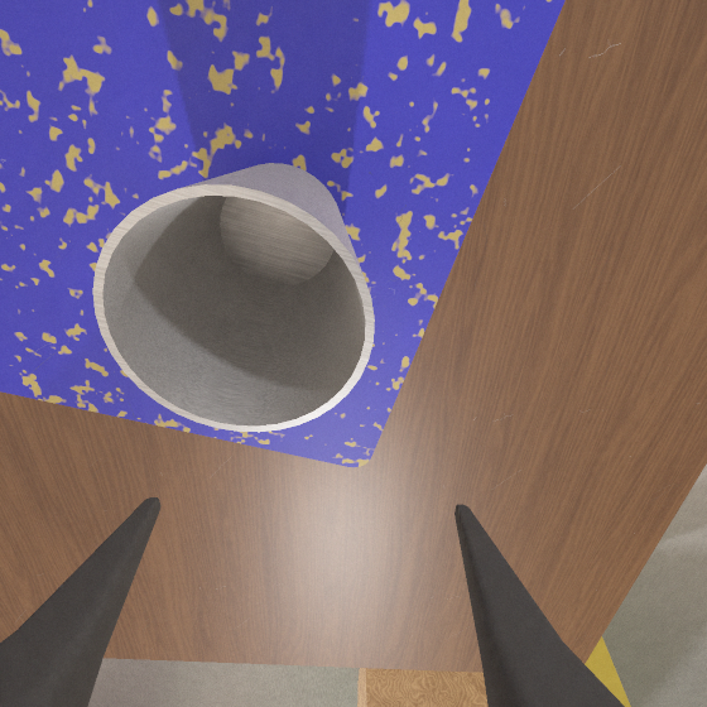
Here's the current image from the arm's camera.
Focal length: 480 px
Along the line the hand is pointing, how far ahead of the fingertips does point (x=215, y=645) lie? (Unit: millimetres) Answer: 151 mm
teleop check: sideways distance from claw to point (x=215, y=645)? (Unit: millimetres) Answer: 121 mm to the left
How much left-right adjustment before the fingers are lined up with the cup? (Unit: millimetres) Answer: 45 mm to the left
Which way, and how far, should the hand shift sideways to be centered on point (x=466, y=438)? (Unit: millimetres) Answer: 84 mm to the right
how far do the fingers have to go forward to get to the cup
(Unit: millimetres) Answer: 127 mm
